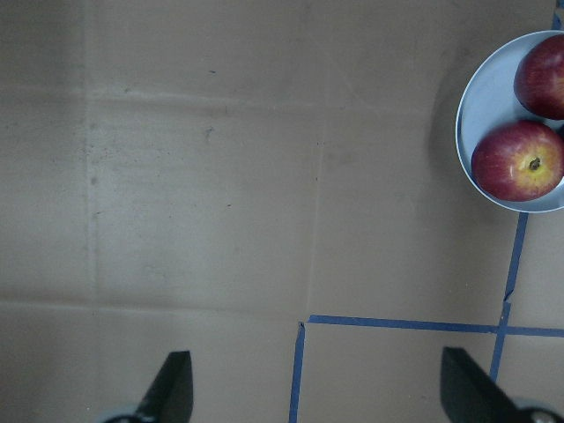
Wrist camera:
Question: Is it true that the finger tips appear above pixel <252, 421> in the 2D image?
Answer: yes

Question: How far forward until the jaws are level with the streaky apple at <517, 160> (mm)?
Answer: 227 millimeters

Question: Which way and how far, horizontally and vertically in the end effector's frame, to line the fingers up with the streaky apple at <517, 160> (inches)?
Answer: right 7.9 inches and up 3.3 inches

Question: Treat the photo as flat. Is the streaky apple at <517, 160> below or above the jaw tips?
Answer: above

